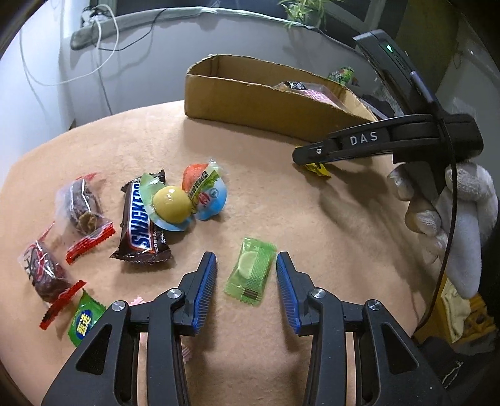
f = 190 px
Could you estimate the x, y, z coordinates of the light green candy relative to the camera? I'd like them in centimetres, and the axes are x right, y up, z backward.
Answer:
(0.3, -4.2, -12.2)
